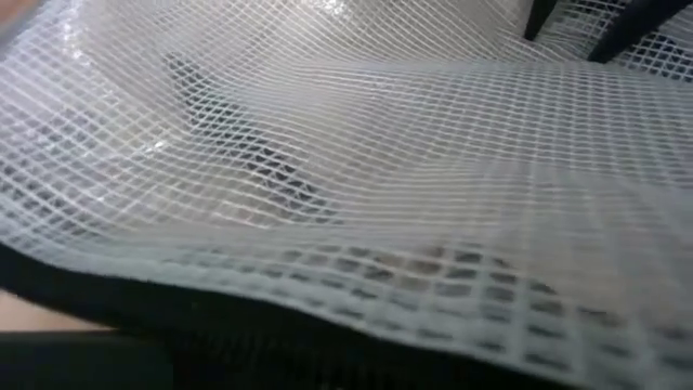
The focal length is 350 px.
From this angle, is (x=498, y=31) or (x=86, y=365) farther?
(x=498, y=31)

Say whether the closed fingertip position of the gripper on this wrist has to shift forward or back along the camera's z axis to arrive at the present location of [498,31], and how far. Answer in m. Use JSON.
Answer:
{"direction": "forward", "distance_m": 0.023}

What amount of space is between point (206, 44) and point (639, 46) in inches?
5.99

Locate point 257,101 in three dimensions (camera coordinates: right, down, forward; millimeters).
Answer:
(-28, -30, 112)

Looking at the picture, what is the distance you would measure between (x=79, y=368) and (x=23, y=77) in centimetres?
12.7

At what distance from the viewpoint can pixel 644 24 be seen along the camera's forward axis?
0.12m

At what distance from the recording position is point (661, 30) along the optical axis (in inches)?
4.82

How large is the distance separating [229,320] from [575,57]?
5.53 inches

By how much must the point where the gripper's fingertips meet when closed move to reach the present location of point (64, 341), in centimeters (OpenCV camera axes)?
(-3.8, -0.4, -7.4)

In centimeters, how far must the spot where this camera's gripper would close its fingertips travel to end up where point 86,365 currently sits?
8.2

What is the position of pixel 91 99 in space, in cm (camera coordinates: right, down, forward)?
(-8.1, -3.1, 11.2)

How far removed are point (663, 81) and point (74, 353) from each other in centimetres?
16.9

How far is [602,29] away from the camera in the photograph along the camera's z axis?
125 mm

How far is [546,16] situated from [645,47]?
3.5 cm

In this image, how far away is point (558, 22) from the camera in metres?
0.13

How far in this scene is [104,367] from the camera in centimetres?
3.6

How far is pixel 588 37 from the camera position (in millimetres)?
126

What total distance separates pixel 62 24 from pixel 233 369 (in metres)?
0.14

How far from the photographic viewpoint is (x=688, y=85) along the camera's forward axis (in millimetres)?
118

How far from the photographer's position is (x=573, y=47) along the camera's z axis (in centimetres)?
12.6

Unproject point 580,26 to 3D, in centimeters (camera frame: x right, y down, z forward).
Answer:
(8.6, -6.2, 12.7)

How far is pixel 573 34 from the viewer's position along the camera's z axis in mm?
127
